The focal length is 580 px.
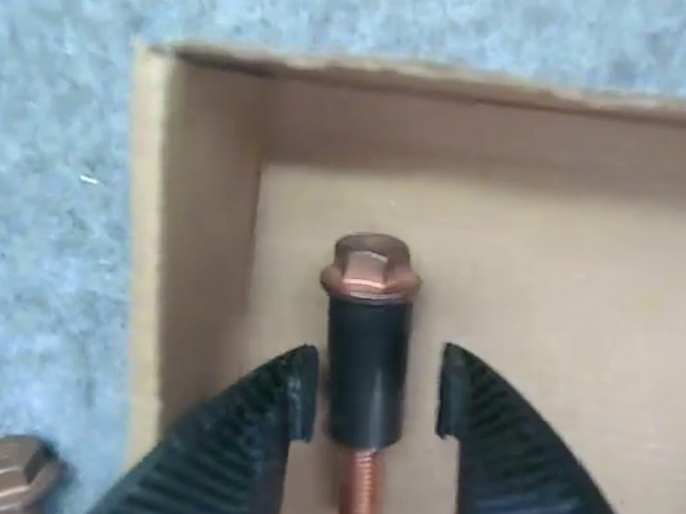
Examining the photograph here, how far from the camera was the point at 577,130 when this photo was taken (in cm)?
12.1

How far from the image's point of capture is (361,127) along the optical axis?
0.125 m

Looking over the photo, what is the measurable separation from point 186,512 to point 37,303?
0.082 metres

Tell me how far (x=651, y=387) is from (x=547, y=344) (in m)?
0.027

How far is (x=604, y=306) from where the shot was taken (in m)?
0.131

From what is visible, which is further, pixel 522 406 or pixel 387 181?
pixel 387 181

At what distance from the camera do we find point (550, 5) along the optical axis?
118 mm

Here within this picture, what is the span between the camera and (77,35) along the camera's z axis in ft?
0.414

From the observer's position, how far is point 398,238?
130mm

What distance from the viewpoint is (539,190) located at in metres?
0.125

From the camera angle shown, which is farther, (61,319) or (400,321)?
(61,319)

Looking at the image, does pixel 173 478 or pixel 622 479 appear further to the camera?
pixel 622 479

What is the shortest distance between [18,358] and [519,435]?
0.119 meters

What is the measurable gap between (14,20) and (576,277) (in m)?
0.133

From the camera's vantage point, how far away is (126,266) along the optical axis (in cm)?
13.8

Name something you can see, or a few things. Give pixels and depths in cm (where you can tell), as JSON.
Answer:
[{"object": "box", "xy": [194, 268]}, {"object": "sleeved bolt", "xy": [369, 332], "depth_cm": 11.2}]

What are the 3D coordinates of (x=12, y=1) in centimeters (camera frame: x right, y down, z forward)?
(-6.9, -5.3, 12.5)

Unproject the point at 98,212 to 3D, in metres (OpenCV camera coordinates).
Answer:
(-0.055, -0.010, 0.136)
